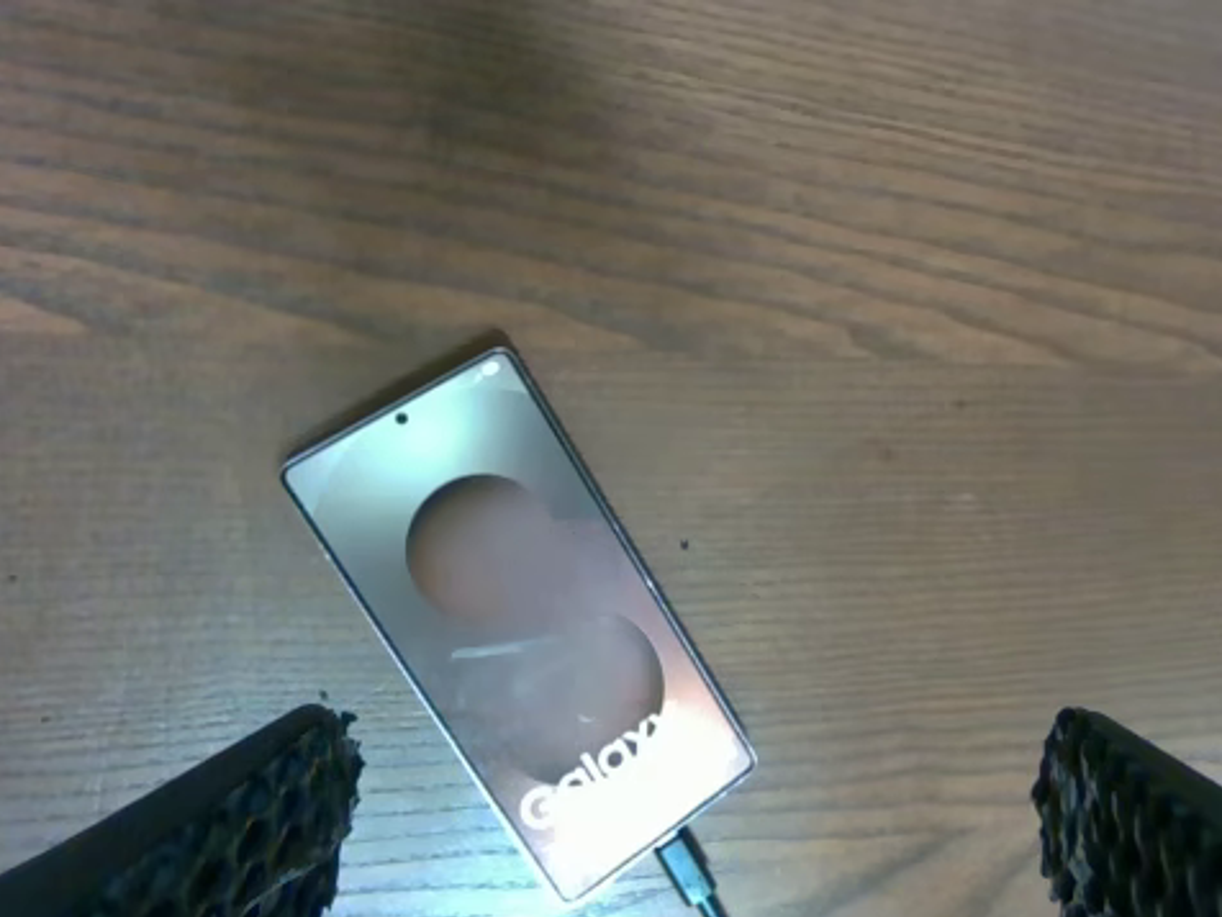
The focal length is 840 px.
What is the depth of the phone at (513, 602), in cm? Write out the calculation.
Real size ≈ 16.4 cm
Edge pixels: (391, 403), (660, 841)
Size in pixels = √((660 - 391)² + (841 - 403)²) = 514 px
Distance from the camera = focal length × real size / size in pixels = 840 × 16.4 / 514 = 26.8 cm
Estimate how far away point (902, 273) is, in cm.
32.3
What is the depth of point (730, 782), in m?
0.282
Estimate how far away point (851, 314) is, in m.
0.315
